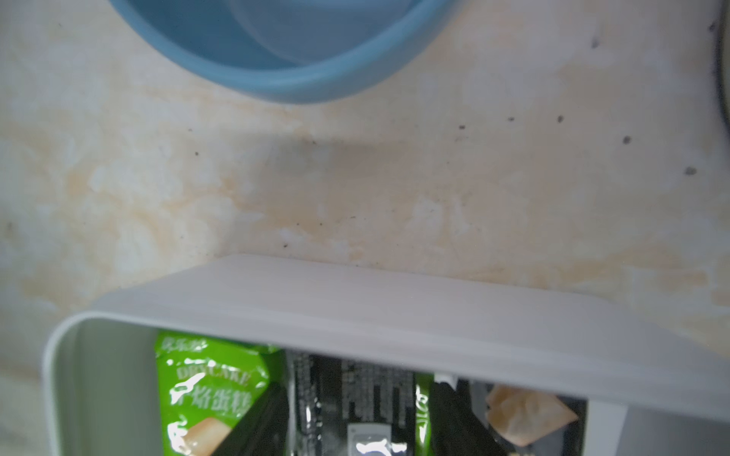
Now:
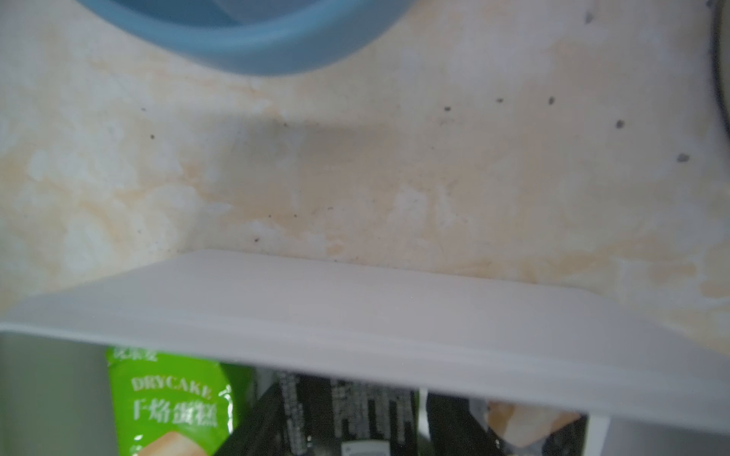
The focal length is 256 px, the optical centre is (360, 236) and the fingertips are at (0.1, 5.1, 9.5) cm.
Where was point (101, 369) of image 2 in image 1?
[150, 359]
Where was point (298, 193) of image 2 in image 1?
[324, 203]
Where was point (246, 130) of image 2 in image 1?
[279, 147]
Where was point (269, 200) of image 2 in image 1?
[297, 210]
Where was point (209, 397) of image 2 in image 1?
[245, 385]
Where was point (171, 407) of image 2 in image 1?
[211, 394]
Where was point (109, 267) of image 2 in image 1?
[154, 268]
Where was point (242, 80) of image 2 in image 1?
[277, 105]
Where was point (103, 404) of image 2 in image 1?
[152, 389]
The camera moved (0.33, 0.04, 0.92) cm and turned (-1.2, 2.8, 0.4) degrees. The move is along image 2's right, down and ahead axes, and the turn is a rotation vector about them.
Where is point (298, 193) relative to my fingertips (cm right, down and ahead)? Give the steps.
In image 1: (324, 203)
Lens distortion: small
Without the rotation = (324, 203) rotated by (1.2, -2.8, -0.4) degrees = (311, 198)
Shift in x = 311 - 298 = 13 px
Pixels from centre = 311 - 360 = -49 px
Depth = (focal length * move right - pixels from centre * move ahead) / shift = (256 * 0.33 - (-49) * 0.92) / 13 = (84.48 - (-45.08)) / 13 = 129.56 / 13 = 10.0 cm
Right of the camera = (x - centre x) * depth / focal length = (298 - 360) * 10.0 / 256 = -2.4 cm
Down from the camera = (y - centre y) * depth / focal length = (193 - 236) * 10.0 / 256 = -1.7 cm
From the fingertips = (right, down, depth) - fingertips = (-2.4, -1.7, 10.0) - (0.1, 5.1, 9.5) = (-2.5, -6.8, 0.5) cm
Between the fingers? no
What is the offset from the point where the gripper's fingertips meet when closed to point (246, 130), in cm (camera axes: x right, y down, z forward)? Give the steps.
In image 1: (279, 147)
Lens distortion: small
Without the rotation = (279, 147) rotated by (1.2, -2.8, -0.4) degrees = (264, 140)
Shift in x = 264 - 246 = 18 px
Pixels from centre = 264 - 360 = -96 px
Depth = (focal length * move right - pixels from centre * move ahead) / shift = (256 * 0.33 - (-96) * 0.92) / 18 = (84.48 - (-88.32)) / 18 = 172.8 / 18 = 9.6 cm
Right of the camera: about -4.3 cm
Down from the camera: about -3.7 cm
From the fingertips = (right, down, depth) - fingertips = (-4.3, -3.7, 9.6) - (0.1, 5.1, 9.5) = (-4.4, -8.8, 0.1) cm
Between the fingers? no
